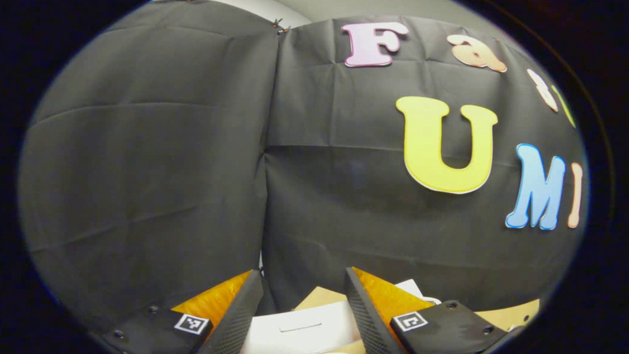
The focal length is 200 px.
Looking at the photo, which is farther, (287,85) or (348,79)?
(287,85)

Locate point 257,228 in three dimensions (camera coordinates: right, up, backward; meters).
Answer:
(-0.227, -0.233, -0.710)

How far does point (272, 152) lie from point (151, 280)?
28.98 inches

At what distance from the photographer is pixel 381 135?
57.4cm

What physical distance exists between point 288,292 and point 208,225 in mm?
550

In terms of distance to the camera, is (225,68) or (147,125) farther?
(225,68)

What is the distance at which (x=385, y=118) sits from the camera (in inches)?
22.21

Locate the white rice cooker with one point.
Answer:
(298, 333)

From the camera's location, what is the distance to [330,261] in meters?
0.66

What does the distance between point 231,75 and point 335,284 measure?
1.02 meters

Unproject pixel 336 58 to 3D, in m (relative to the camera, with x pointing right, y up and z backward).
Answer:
(0.097, 0.541, -0.622)

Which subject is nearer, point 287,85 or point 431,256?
point 431,256

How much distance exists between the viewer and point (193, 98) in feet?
1.62

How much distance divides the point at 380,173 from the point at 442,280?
51.1 cm

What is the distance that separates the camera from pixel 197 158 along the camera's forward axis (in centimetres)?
53.0

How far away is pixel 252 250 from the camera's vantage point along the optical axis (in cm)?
69.0

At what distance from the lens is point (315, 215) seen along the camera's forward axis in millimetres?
674

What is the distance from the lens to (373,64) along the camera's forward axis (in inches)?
22.13
